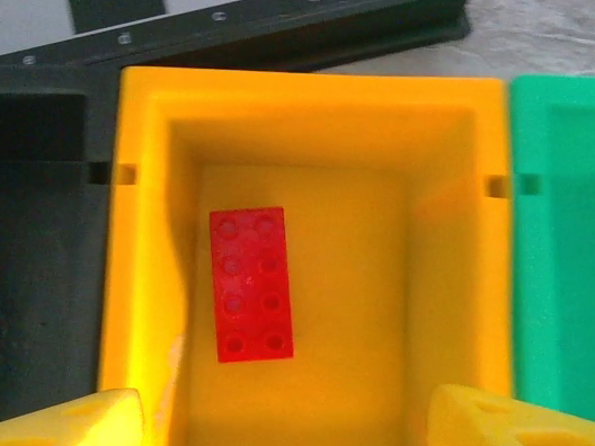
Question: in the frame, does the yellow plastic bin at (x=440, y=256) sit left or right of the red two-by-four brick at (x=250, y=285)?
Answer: right

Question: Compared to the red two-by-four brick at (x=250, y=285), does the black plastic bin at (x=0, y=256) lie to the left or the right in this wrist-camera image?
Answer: left

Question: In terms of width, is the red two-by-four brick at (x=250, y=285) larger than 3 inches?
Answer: no

